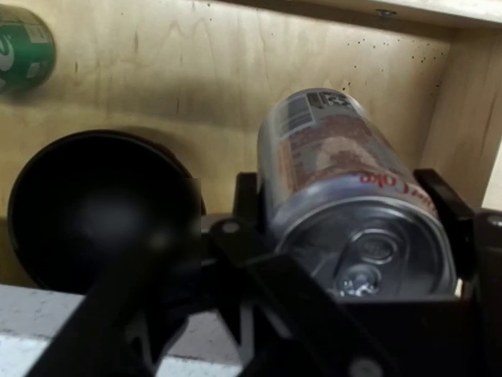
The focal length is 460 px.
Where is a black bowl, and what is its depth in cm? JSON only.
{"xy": [99, 202], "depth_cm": 31.0}
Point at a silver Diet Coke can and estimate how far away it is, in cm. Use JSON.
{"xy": [342, 152], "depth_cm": 14.5}
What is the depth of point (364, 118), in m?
0.177
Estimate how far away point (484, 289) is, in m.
0.092
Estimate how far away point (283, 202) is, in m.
0.135
